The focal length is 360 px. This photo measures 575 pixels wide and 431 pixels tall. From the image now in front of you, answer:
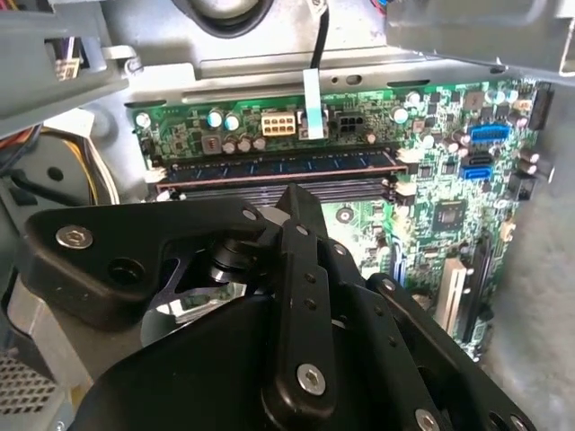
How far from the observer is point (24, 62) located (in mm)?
125

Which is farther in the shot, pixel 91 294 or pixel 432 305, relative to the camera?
pixel 432 305

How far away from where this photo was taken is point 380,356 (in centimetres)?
7.5

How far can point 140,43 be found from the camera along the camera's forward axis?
19.9 centimetres

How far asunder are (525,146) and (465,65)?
6.4 cm

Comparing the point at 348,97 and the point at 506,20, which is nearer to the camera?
the point at 506,20

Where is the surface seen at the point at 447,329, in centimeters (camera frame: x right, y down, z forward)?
(12.5, 8.9, 27.4)

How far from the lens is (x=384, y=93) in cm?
20.3

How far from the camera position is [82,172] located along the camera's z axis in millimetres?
231

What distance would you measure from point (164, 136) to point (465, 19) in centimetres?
16.4

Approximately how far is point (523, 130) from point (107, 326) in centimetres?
24.3

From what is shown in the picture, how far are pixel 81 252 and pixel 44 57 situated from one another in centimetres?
11.2

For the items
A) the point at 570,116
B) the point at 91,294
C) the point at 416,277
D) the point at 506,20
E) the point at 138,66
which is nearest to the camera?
the point at 91,294

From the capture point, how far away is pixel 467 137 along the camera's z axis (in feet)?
0.674

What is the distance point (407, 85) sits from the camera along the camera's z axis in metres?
0.207

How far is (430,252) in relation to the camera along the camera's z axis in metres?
0.255

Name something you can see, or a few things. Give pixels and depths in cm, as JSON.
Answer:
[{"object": "ram", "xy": [278, 167], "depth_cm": 19.6}]

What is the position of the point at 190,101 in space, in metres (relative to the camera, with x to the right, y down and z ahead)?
(-0.057, -0.066, 0.208)
